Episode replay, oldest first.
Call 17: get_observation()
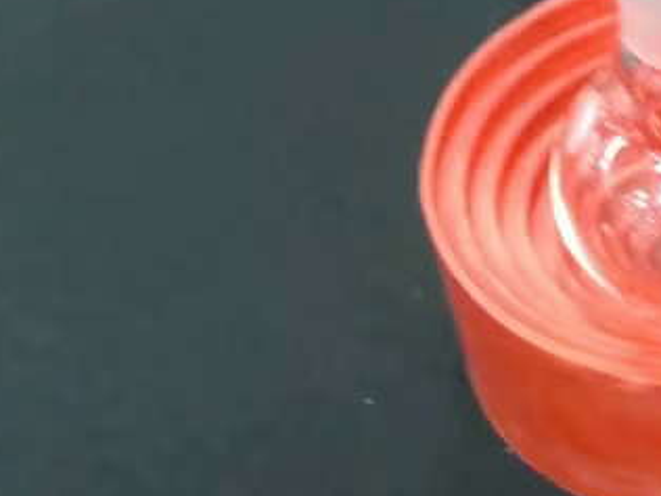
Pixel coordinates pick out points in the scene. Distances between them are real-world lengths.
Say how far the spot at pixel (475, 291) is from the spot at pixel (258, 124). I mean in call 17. Straight-line distance, the spot at pixel (475, 291) to the spot at pixel (258, 124): 11.8 centimetres.
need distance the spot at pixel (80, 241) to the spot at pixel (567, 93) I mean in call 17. The spot at pixel (567, 93) lies at a distance from the spot at pixel (80, 241) of about 12.3 centimetres.
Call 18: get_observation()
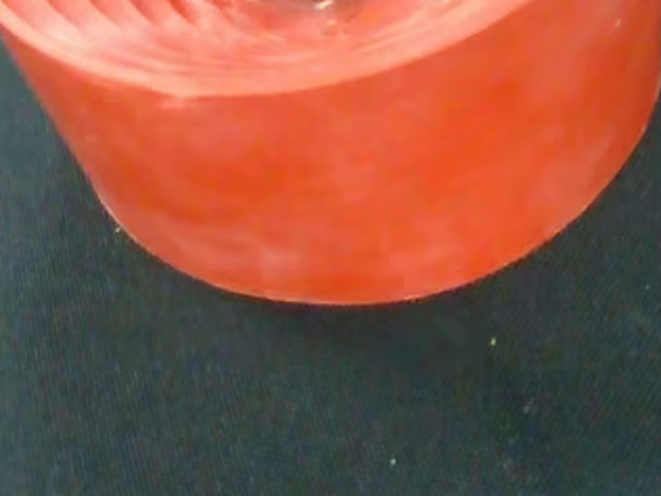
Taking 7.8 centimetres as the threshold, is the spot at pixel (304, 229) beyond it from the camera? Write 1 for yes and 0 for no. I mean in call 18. 1
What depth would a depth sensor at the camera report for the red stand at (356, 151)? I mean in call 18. Seen from the camera, the red stand at (356, 151) lies at a depth of 14.8 centimetres.
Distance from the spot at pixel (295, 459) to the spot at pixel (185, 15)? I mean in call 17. distance from the spot at pixel (185, 15) to the spot at pixel (295, 459) is roughly 14.2 centimetres
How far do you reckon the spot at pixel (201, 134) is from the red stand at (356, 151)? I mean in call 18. From the spot at pixel (201, 134) to the red stand at (356, 151) it is 1.8 centimetres.
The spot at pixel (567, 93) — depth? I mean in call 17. The z-distance from the camera to the spot at pixel (567, 93) is 23.6 centimetres.
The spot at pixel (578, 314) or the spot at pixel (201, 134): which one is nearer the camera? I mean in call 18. Of the spot at pixel (201, 134) and the spot at pixel (578, 314), the one nearer the lens is the spot at pixel (201, 134).
